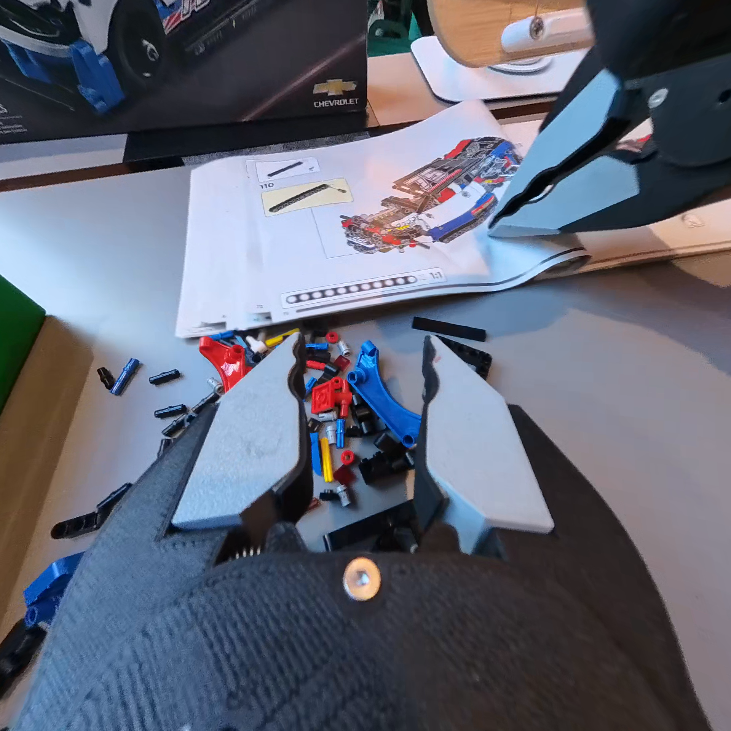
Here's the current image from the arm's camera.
3D dist the open instruction booklet located at <237, 245> to the desk located at <593, 375> (mm): 265
which nearer the black box located at <245, 59> vs the desk located at <593, 375>: desk
distance from camera to the open instruction booklet located at <237, 245> (mm): 238
point-to-point distance the black box located at <245, 59>–point <697, 484> (mm): 462
point <73, 248> minus point <176, 725> depth (mm): 209
point <699, 673> camera depth (mm): 128
